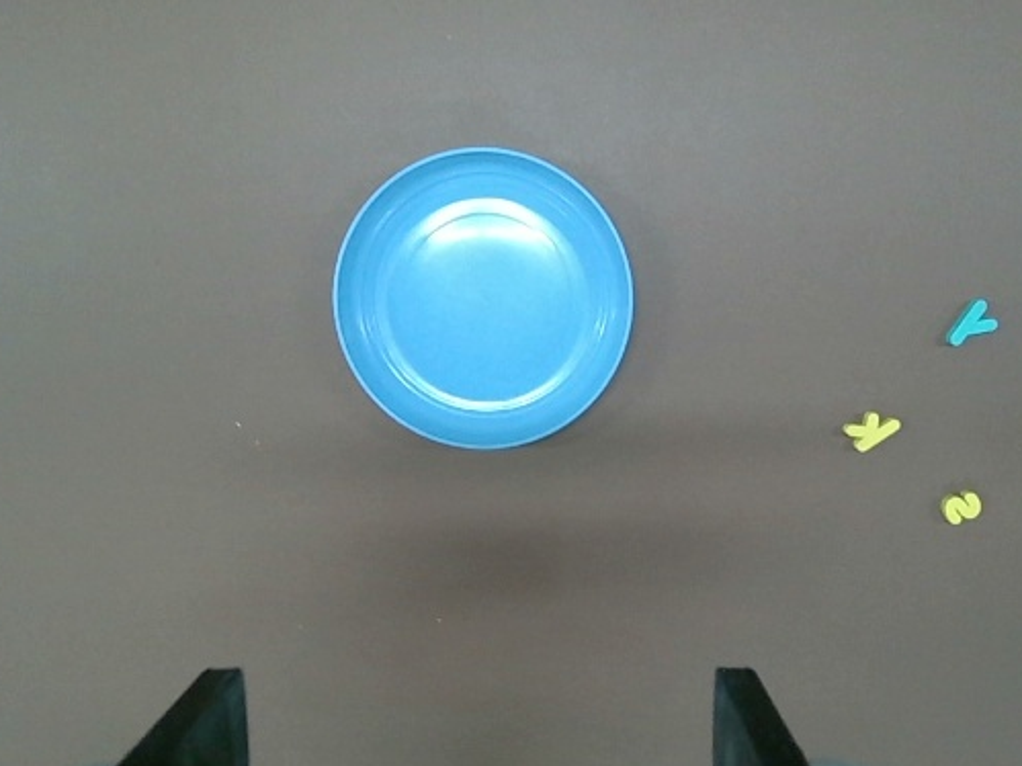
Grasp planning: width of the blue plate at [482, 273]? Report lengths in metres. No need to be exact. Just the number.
0.20
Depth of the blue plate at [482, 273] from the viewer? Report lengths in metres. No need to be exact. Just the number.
0.54
